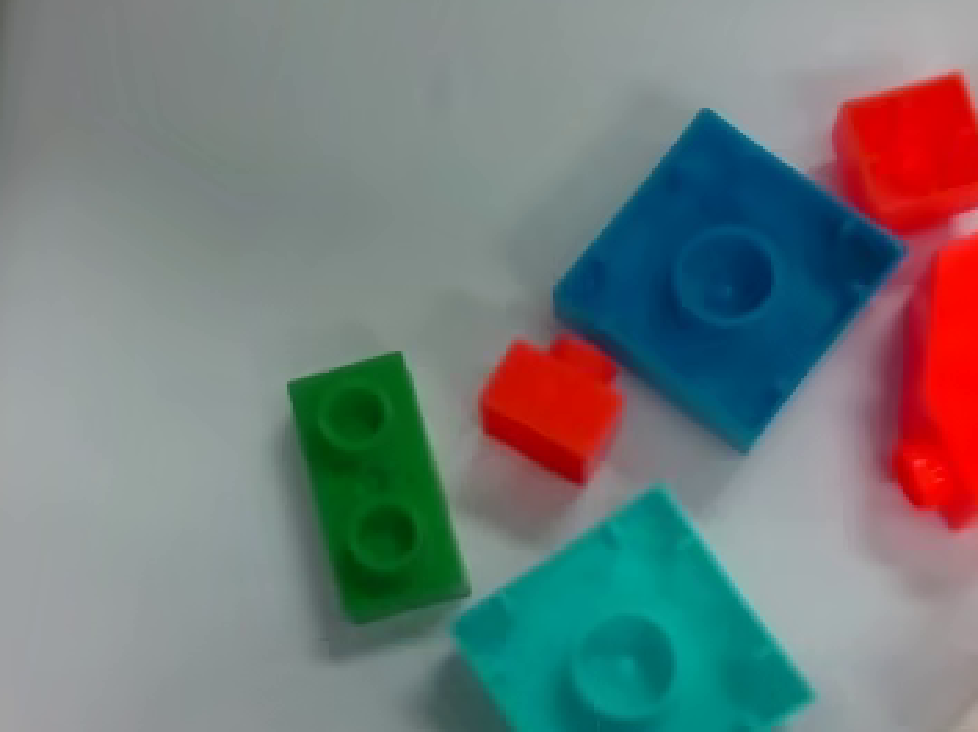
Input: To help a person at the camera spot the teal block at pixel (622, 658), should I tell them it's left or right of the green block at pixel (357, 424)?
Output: right
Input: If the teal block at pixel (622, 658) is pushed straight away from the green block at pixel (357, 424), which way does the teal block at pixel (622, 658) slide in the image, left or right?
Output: right
